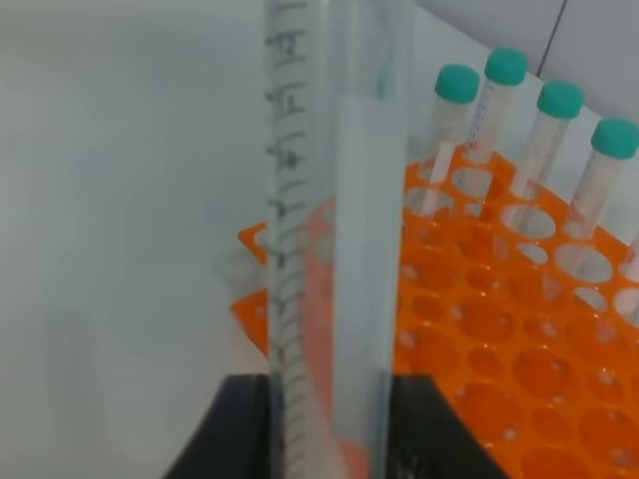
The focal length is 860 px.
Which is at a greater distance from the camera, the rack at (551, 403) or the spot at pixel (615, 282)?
the spot at pixel (615, 282)

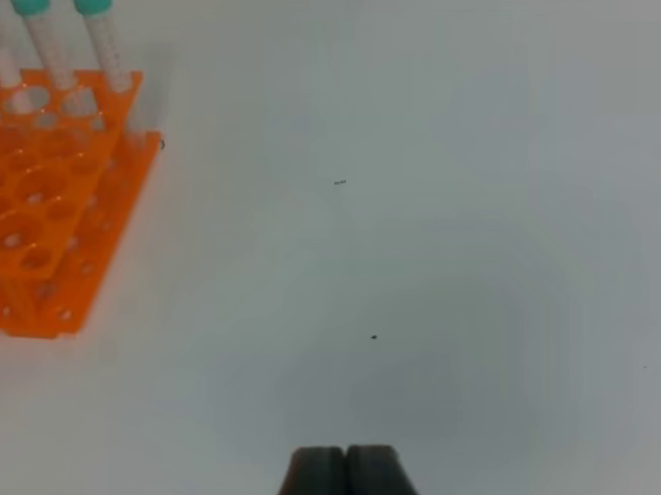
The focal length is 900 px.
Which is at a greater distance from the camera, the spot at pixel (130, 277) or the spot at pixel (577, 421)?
the spot at pixel (130, 277)

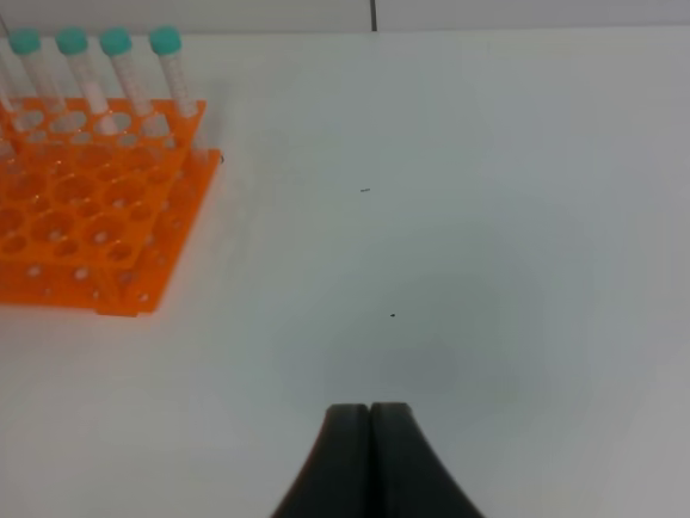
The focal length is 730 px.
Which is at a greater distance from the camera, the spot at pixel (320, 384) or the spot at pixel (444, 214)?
the spot at pixel (444, 214)

